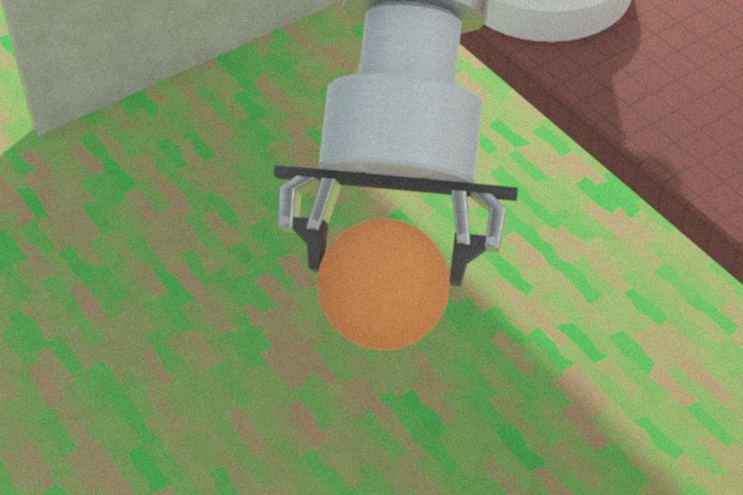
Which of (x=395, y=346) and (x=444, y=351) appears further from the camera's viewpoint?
(x=444, y=351)

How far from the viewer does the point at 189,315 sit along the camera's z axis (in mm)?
2013

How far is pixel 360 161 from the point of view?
2.294ft

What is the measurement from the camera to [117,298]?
2.034 metres

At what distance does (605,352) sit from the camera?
6.451ft

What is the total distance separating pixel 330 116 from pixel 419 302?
0.109 m

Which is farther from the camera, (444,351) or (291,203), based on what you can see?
(444,351)

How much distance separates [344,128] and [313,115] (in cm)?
159.9

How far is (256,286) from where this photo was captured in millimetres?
2049

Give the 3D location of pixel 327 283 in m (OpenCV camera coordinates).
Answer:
(-0.022, 0.018, 0.704)

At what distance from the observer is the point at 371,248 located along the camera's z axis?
0.696m

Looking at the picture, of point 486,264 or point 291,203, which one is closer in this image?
point 291,203

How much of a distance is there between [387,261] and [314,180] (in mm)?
68

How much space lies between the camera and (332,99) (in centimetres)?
72.0

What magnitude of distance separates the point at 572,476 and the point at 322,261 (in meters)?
1.187

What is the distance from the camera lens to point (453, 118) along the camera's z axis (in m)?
0.704

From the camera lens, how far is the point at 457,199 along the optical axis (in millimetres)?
716

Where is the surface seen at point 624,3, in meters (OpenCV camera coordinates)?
(0.183, -0.177, 1.000)

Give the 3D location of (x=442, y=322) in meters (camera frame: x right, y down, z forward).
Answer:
(0.103, 0.108, 2.003)

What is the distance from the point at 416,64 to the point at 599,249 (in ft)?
4.666

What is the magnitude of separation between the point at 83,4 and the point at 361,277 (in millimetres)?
1574
